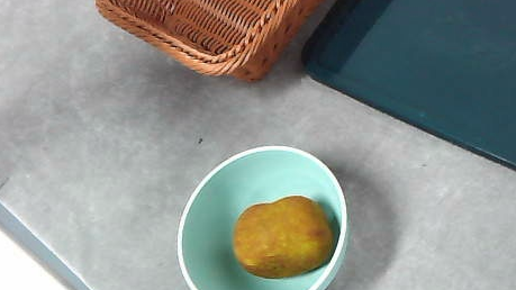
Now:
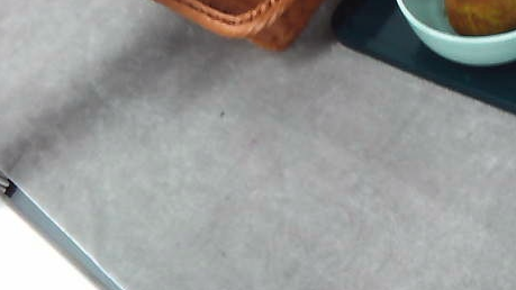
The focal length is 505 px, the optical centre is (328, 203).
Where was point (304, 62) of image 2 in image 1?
[276, 93]
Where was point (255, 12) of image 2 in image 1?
[230, 53]
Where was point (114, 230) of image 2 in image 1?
[100, 251]
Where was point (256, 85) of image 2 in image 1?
[232, 114]
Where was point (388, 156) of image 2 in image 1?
[352, 184]
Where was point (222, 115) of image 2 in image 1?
[200, 141]
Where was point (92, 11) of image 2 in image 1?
[74, 37]
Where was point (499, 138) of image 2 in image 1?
[449, 169]
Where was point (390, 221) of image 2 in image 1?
[354, 244]
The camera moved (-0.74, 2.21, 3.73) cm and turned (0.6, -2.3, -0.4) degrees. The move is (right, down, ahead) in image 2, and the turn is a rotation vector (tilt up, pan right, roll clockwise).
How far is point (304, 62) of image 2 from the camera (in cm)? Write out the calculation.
Match in image 1: (276, 93)
Lens distortion: small
With the camera's turn undone = (276, 93) rotated by (-0.6, 2.3, 0.4) degrees = (297, 99)
Shift in y = 99 - 62 = 37 px
Pixels from centre = 99 - 203 = -104 px
Depth = (focal length × move down - pixels from centre × move ahead) / shift = (505 × 2.21 - (-104) × 3.73) / 37 = (1116.05 - (-387.92)) / 37 = 1503.97 / 37 = 40.6 cm
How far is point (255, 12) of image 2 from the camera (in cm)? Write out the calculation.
Match in image 1: (230, 53)
Lens distortion: small
With the camera's turn undone = (230, 53) rotated by (-0.6, 2.3, 0.4) degrees = (252, 59)
Shift in y = 59 - 12 = 47 px
Pixels from centre = 59 - 203 = -144 px
Depth = (focal length × move down - pixels from centre × move ahead) / shift = (505 × 2.21 - (-144) × 3.73) / 47 = (1116.05 - (-537.12)) / 47 = 1653.17 / 47 = 35.2 cm
